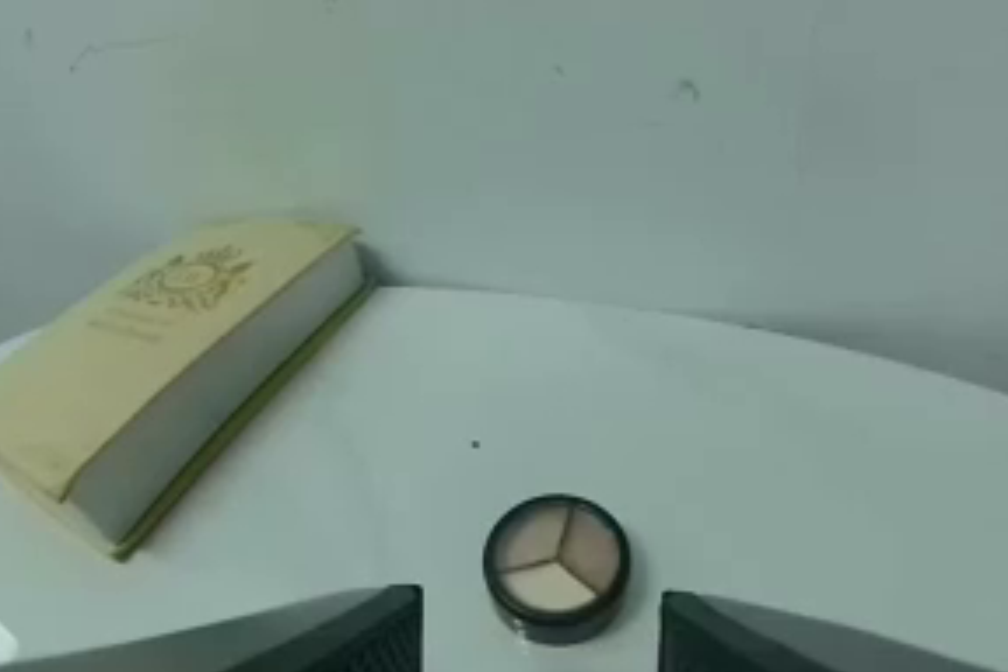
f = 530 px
- Exceeds 2 cm in width: the small round eyeshadow pot located at (554, 561)? Answer yes or no.
- yes
- Depth to the small round eyeshadow pot located at (554, 561), please.
- 17.1 cm
- What's the range from the camera to the tan book located at (120, 404)?
- 19.5 cm
